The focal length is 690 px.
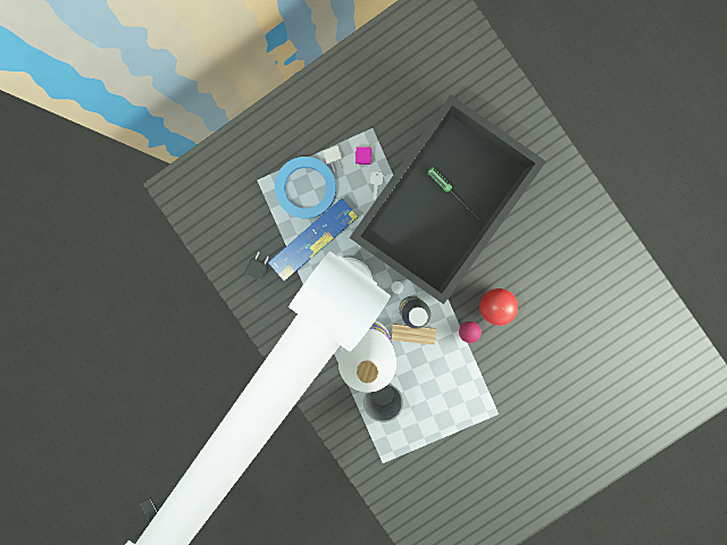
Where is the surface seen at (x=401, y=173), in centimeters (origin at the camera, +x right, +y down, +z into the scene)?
(6.5, -17.1, 119.5)

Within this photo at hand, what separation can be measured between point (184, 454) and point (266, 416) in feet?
4.907

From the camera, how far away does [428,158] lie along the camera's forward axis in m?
1.266

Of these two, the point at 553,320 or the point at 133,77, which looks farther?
the point at 553,320

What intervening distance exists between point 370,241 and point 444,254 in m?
0.137

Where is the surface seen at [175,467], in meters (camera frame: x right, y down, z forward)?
(-0.574, 0.595, 2.095)

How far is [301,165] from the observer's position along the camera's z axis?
4.087ft

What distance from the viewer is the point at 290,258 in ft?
4.067

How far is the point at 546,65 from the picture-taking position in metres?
2.051

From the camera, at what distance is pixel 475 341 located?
1.250m

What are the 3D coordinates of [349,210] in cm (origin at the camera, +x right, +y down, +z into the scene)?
(-2.6, -11.1, 123.6)

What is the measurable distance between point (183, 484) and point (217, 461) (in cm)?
6.9

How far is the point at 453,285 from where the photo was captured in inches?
47.30

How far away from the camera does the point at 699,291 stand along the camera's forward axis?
2073 mm

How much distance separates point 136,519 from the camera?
6.894 feet

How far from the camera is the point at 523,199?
4.175 feet

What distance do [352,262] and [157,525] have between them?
0.576m

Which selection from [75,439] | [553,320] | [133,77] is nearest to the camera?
[133,77]

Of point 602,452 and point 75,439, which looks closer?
point 602,452

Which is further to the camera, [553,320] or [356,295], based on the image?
[553,320]

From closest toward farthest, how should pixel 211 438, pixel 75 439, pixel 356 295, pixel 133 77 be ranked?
pixel 356 295
pixel 211 438
pixel 133 77
pixel 75 439

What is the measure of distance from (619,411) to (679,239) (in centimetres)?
97.3

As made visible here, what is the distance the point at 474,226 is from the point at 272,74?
65.8cm
